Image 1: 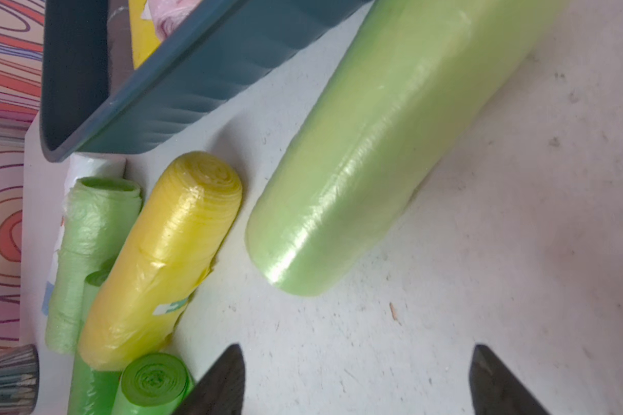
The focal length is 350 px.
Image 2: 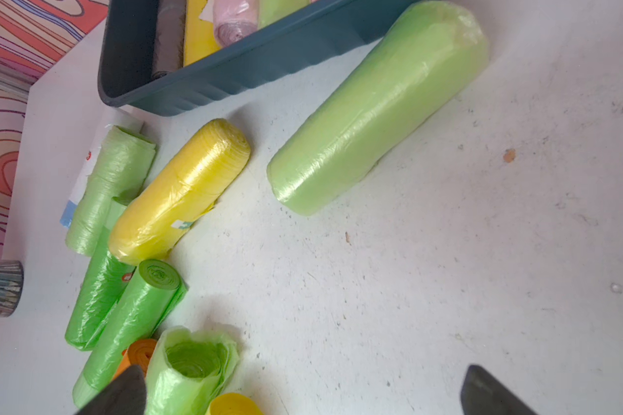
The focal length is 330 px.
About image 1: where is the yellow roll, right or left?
left
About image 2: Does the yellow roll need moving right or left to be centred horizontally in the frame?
right
